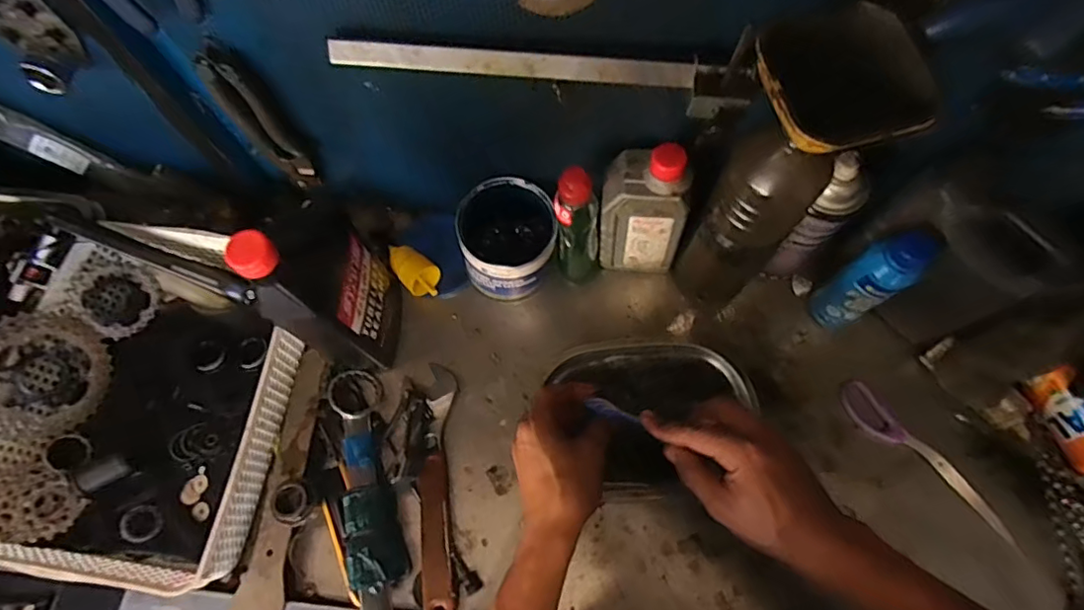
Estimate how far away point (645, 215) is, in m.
0.524
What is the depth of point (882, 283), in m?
0.509
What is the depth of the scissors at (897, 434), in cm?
54.1
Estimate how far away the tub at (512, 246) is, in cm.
60.3
